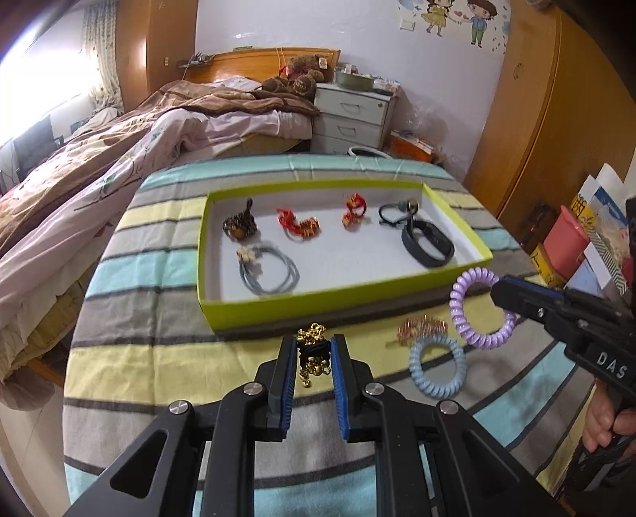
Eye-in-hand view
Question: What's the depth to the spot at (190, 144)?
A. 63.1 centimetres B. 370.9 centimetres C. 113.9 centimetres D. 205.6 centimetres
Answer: A

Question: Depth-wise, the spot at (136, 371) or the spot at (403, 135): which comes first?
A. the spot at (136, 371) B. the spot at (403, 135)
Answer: A

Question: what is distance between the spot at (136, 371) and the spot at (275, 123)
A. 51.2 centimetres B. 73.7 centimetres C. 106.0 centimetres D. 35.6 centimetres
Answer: C

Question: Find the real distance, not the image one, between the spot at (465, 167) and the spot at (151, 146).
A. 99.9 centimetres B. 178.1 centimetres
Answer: B

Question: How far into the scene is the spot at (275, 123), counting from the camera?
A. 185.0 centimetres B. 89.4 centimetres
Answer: B

